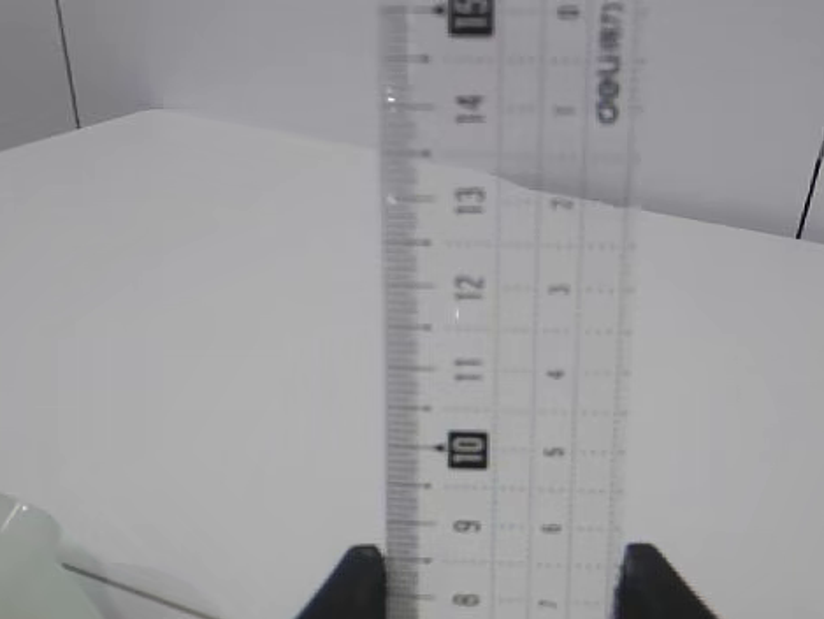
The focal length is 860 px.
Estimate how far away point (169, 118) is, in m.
0.938
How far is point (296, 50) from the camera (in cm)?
86.8
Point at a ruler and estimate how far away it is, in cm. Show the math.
Position in the image: (513, 92)
Edge pixels: (387, 422), (624, 422)
Span in pixels = 624 - 387 = 237 px
Actual span ~ 3.0 cm
Depth = focal length * actual span / span in pixels = 860 * 3.0 / 237 = 10.9 cm
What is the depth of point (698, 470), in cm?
44.7
